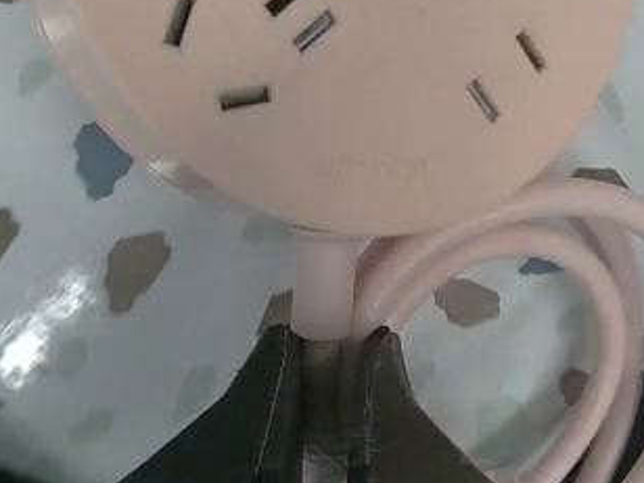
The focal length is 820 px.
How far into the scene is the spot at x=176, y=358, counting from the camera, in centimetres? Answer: About 19.0 centimetres
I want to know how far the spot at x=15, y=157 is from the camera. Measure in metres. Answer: About 0.167 metres
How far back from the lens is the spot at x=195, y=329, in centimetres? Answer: About 18.8 centimetres
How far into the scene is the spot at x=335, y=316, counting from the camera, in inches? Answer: About 5.2 inches
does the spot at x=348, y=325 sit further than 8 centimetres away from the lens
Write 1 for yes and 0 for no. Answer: 1
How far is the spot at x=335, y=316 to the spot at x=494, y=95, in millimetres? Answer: About 43 millimetres
